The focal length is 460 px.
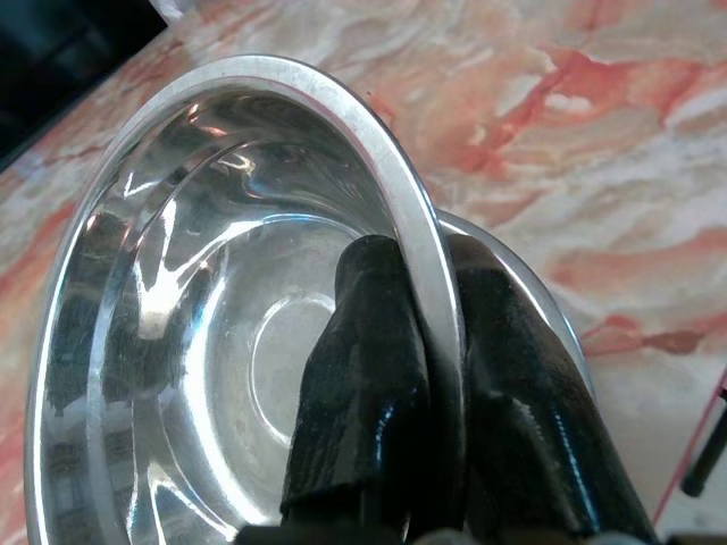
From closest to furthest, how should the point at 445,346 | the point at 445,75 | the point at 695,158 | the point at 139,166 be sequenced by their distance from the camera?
the point at 445,346 < the point at 139,166 < the point at 695,158 < the point at 445,75

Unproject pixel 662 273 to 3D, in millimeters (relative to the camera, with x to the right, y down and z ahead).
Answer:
(108, 2, 162)

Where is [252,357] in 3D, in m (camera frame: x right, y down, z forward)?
(-0.035, 0.030, 0.148)

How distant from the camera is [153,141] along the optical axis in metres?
0.128

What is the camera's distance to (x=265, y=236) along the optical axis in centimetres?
14.7

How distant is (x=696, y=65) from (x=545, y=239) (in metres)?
0.114

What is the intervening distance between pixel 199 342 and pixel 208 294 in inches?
0.66

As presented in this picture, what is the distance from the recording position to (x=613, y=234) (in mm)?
180

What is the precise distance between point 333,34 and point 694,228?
36.1cm

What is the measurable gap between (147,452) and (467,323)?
0.133m

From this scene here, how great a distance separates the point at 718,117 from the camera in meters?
0.189

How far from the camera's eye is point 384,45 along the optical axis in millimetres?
366

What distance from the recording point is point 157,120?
119 millimetres

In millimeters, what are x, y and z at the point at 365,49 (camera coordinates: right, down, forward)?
(3, -180, 377)

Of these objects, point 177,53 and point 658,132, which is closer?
point 658,132

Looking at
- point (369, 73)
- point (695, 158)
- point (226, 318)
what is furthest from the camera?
point (369, 73)

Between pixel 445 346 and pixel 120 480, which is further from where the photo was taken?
pixel 120 480

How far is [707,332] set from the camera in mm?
145

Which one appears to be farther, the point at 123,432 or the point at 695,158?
the point at 695,158

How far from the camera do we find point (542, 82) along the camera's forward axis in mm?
252

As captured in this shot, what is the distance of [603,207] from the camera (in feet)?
0.621

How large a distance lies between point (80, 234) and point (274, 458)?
0.091 metres
